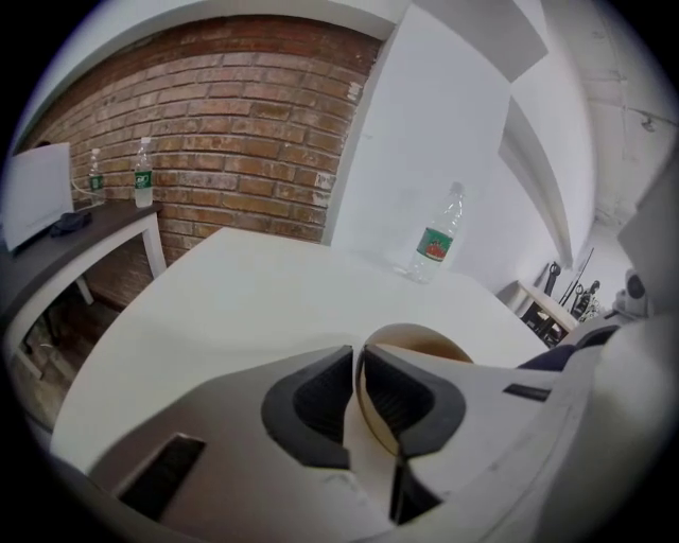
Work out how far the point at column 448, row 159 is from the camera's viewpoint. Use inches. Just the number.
12.0
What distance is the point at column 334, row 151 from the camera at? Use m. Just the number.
0.401
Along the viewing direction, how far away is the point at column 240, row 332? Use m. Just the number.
0.128
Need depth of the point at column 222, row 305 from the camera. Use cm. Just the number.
14.3
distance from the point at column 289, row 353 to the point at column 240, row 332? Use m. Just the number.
0.051
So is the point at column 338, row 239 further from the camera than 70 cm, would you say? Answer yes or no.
no
